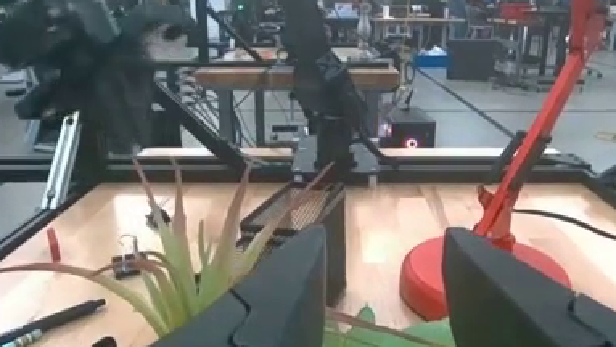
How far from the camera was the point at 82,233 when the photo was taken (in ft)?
2.00

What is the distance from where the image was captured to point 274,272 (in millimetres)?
84

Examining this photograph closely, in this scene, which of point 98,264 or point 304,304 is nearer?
point 304,304

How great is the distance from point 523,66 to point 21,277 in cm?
521.1

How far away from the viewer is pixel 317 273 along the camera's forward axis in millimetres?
92

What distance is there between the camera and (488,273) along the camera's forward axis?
0.08 m

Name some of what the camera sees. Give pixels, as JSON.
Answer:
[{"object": "red desk lamp", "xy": [499, 235]}]

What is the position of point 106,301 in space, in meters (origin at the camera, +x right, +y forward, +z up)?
(-0.178, 0.473, -0.114)

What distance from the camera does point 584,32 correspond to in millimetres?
475

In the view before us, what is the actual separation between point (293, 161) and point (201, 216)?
18.0 cm

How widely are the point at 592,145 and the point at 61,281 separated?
13.566 ft

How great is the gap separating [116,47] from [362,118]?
388 millimetres

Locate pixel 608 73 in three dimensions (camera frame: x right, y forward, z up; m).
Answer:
(3.010, 5.066, 1.006)

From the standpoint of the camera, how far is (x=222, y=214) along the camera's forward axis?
0.66 metres

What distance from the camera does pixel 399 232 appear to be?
1.966 ft

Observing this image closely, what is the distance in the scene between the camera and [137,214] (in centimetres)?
66.5

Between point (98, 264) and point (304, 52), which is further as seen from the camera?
point (304, 52)

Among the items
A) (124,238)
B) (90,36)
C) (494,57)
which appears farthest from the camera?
(494,57)
